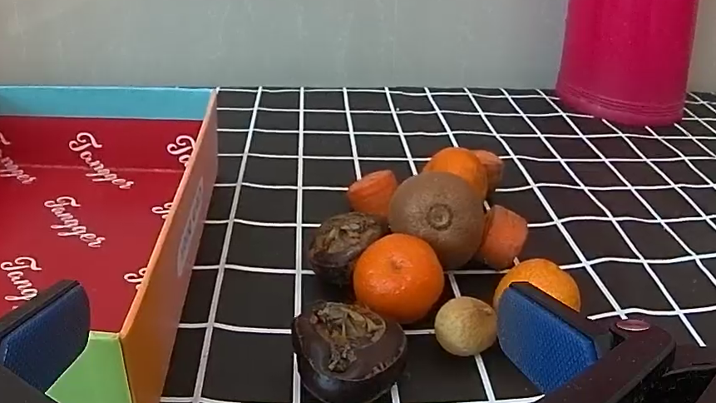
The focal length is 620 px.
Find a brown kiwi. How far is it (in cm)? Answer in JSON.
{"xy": [437, 206], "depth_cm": 27.0}
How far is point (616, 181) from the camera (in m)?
0.384
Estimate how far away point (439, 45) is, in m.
0.584
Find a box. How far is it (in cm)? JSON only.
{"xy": [26, 191], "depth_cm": 35.7}
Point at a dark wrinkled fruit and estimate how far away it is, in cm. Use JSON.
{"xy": [348, 352], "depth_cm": 21.2}
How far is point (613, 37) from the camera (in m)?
0.478
